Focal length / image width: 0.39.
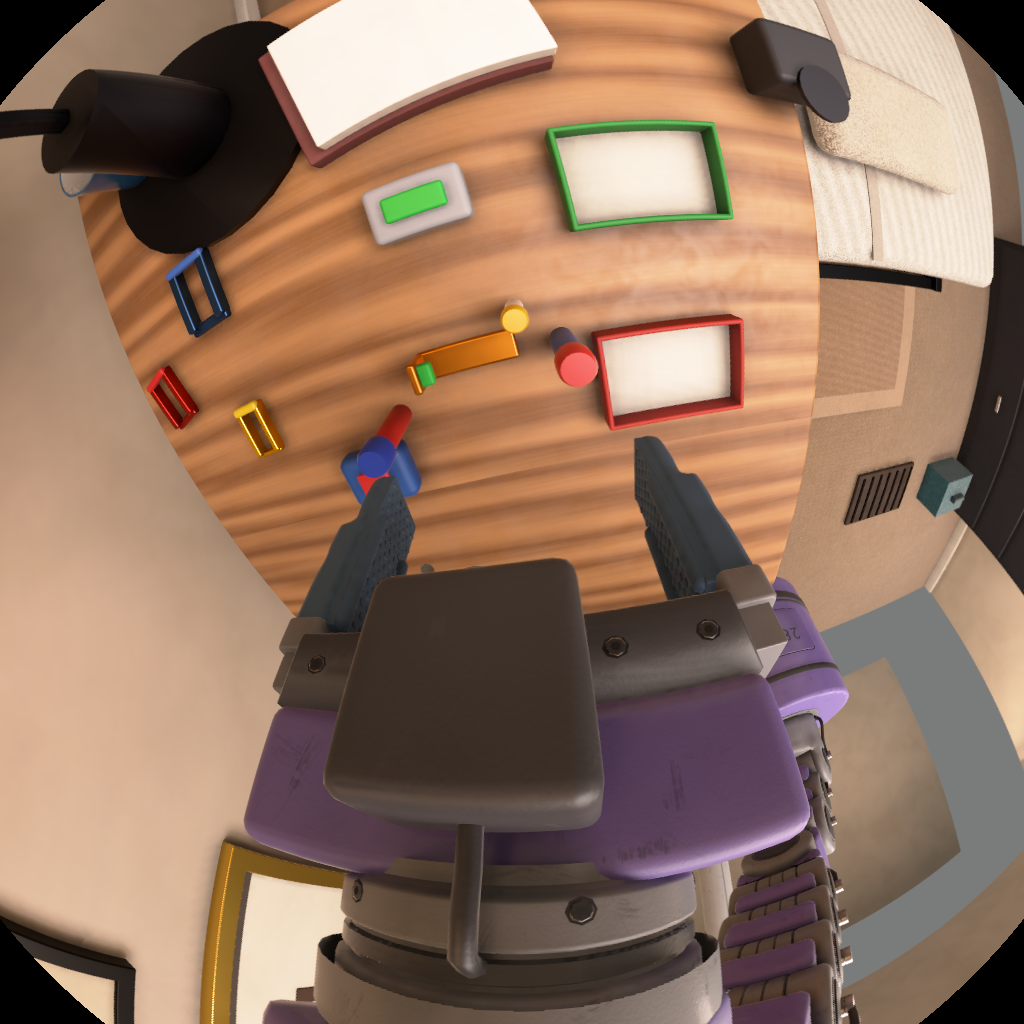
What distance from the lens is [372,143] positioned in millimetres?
207

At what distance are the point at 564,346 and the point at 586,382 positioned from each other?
0.030 metres

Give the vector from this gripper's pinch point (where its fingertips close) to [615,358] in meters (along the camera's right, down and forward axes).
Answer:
(0.091, -0.127, 0.170)

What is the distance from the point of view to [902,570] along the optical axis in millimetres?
1991

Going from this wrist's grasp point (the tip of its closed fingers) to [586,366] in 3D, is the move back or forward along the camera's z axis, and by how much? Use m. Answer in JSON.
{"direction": "forward", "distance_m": 0.085}

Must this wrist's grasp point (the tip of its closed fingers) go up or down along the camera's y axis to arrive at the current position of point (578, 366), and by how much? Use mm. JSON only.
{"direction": "up", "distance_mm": 84}

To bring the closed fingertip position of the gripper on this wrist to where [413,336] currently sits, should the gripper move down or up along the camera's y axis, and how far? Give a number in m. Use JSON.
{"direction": "up", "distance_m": 0.145}

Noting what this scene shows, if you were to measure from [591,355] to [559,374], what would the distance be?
0.98 inches

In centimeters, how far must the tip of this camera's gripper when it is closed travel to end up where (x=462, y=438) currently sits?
23.8

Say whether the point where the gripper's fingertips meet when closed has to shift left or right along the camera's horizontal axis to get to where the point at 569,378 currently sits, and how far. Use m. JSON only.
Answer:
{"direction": "right", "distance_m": 0.036}

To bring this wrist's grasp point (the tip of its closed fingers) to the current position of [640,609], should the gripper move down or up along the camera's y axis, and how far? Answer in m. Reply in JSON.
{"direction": "down", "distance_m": 0.030}

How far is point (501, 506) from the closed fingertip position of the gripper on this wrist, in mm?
275

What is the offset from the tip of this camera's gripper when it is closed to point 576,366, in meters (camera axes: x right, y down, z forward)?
(0.040, -0.084, 0.085)

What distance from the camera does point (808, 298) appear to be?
0.902 feet

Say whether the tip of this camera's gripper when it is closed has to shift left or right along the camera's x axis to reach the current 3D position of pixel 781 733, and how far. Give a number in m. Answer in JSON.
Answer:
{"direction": "right", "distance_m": 0.040}

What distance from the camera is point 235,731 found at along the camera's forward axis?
0.482 meters

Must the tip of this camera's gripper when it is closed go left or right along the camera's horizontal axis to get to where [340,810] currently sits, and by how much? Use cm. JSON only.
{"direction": "left", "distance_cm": 3.0}

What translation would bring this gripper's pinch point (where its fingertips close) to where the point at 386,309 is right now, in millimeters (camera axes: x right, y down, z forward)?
(-112, -166, 144)

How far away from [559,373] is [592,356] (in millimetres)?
25

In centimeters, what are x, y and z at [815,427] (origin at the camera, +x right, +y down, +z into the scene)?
(133.8, -37.2, 135.1)
